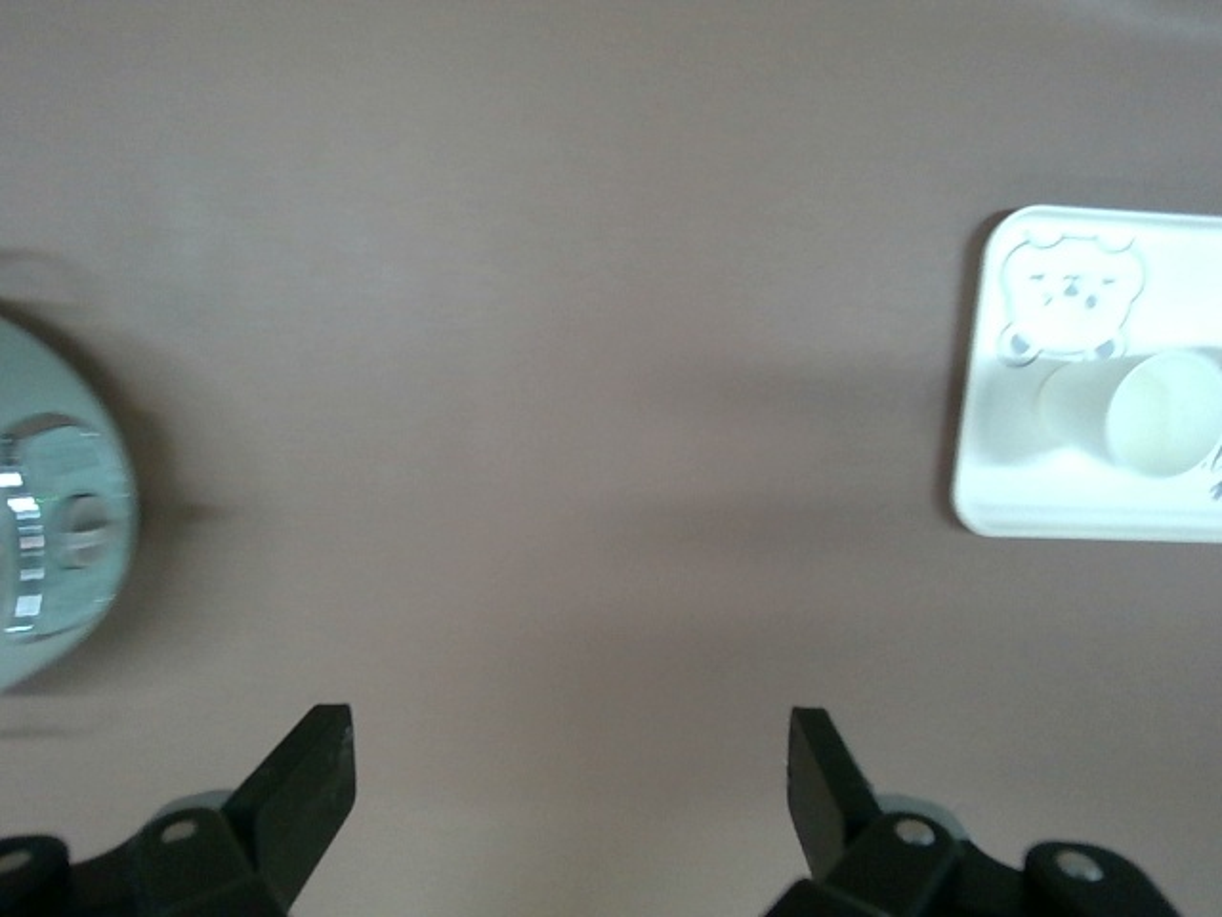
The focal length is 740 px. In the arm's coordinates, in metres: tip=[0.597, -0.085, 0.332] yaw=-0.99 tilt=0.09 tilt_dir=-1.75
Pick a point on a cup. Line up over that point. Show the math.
Cup: pixel (1142, 415)
Going straight down, the gripper lands at: (567, 482)
Offset right in the image: about 0.348 m
Offset up in the image: about 0.044 m
Image right, in the arm's axes = (cos(yaw), sin(yaw)) = (cos(-0.99), sin(-0.99)) = (0.549, -0.836)
Image up, in the arm's axes = (-sin(yaw), cos(yaw)) = (0.836, 0.549)
Move = offset right * image right + offset up * image up = 0.348 * (0.549, -0.836) + 0.044 * (0.836, 0.549) = (0.228, -0.267) m
New position = tip + move = (0.597, -0.085) + (0.228, -0.267) = (0.825, -0.352) m
Distance to move = sqrt(0.228^2 + (-0.267)^2) = 0.351 m
Lined up already (within 0.02 m)? 0.351 >= 0.02, so no
